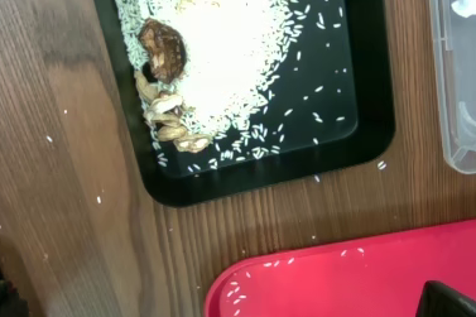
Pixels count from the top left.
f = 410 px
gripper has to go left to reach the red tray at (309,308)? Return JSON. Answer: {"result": false}
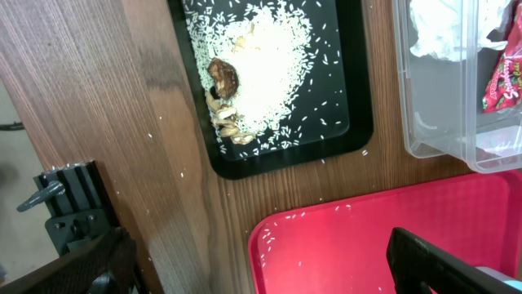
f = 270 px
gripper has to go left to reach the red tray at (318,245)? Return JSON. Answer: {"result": false}
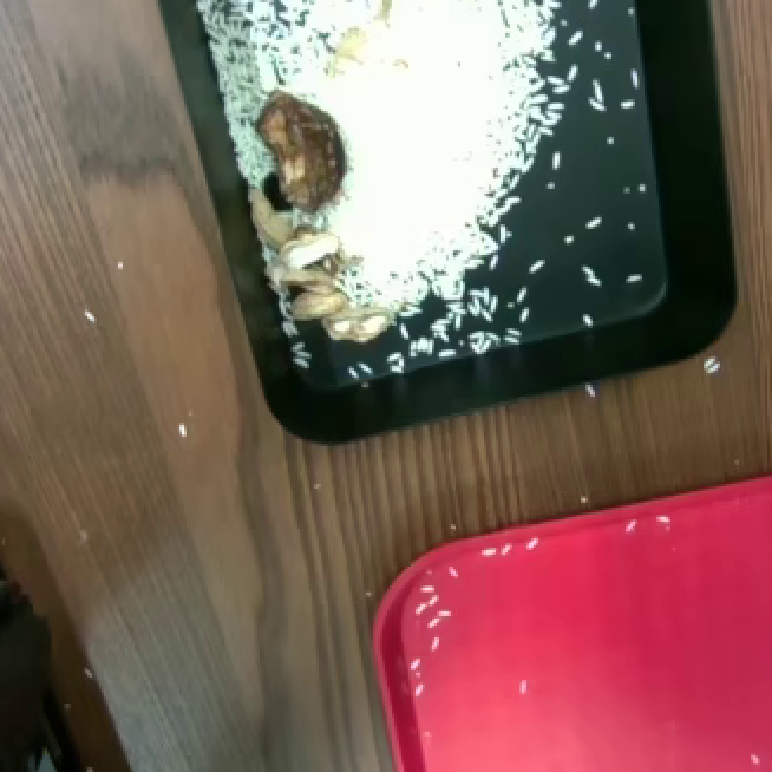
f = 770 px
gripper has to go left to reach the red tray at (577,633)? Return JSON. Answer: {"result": false}
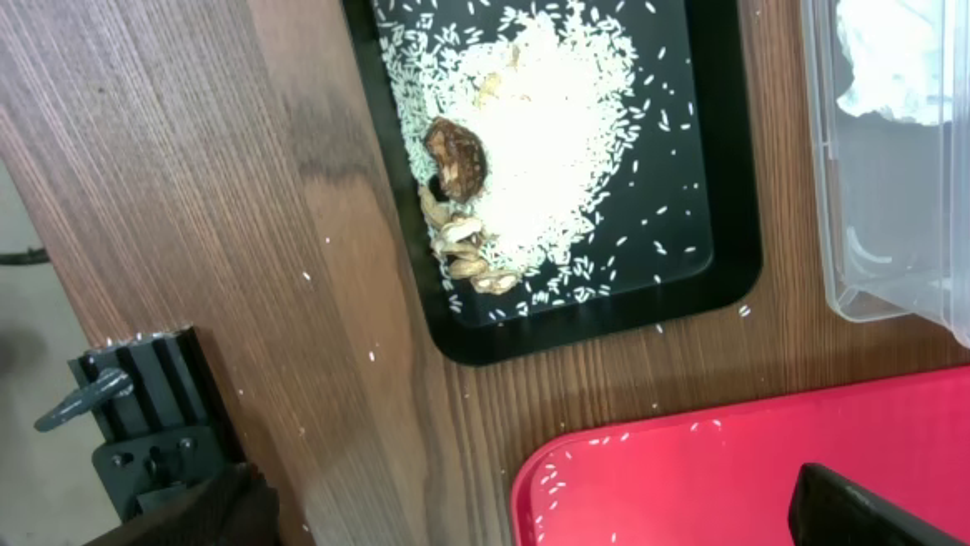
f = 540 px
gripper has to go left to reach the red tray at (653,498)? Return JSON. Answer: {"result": false}
